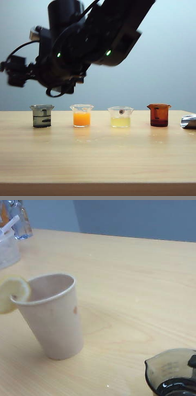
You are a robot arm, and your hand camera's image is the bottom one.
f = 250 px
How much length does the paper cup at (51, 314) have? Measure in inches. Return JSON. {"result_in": 4.3}
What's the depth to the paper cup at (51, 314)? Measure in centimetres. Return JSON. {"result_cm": 27.5}
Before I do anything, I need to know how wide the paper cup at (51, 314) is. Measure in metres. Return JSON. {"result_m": 0.063}
